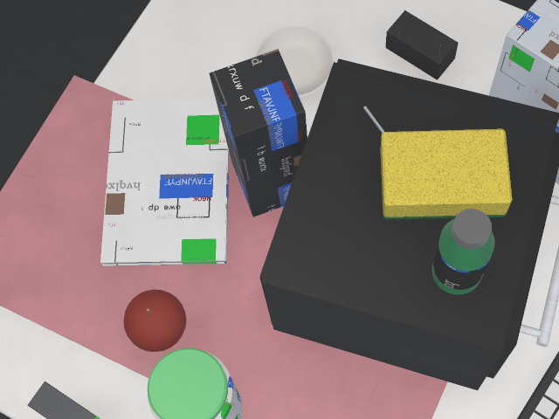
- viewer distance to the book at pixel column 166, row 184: 107 centimeters
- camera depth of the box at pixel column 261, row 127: 88 centimeters
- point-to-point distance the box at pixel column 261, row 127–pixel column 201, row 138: 22 centimeters
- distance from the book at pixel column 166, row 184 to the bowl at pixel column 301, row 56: 23 centimeters
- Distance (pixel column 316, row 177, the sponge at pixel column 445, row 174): 12 centimeters
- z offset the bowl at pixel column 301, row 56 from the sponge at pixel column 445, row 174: 29 centimeters
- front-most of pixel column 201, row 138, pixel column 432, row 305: Pixel column 432, row 305
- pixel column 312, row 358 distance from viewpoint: 100 centimeters
